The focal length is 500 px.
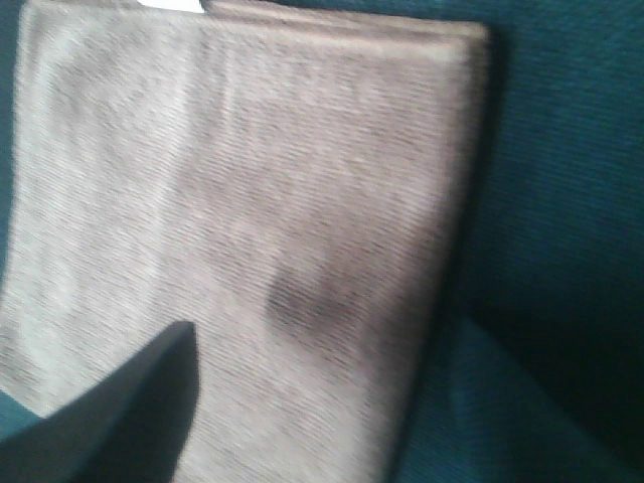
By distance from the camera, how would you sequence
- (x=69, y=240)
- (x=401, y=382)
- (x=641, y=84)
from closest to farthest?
(x=641, y=84) < (x=401, y=382) < (x=69, y=240)

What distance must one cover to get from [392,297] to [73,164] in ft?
0.397

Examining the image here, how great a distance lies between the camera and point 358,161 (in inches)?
4.70

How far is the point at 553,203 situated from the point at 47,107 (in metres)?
0.165

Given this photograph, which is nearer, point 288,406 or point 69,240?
point 288,406

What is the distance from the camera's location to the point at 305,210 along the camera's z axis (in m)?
0.129

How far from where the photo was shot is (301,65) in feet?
0.411

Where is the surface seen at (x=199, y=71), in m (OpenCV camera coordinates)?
(-0.034, -0.043, 0.142)

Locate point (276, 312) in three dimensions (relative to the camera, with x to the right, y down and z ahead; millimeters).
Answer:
(-13, 24, 137)

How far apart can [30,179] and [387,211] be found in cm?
14.3

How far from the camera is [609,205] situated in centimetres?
10.2

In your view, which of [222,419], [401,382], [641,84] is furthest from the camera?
[222,419]

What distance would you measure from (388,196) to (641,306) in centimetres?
5.5

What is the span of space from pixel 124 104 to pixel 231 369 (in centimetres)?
8.8

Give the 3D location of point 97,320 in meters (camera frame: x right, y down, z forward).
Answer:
(-0.078, 0.033, 0.176)

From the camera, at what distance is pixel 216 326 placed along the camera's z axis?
148mm

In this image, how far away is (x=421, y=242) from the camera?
0.115m

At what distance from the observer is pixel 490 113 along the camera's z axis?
0.110 m

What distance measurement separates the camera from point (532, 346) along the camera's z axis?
0.111 meters

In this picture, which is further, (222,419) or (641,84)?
(222,419)

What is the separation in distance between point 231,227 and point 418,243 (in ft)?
0.179

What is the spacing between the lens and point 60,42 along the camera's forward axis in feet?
0.556

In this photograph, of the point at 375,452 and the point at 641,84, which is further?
the point at 375,452
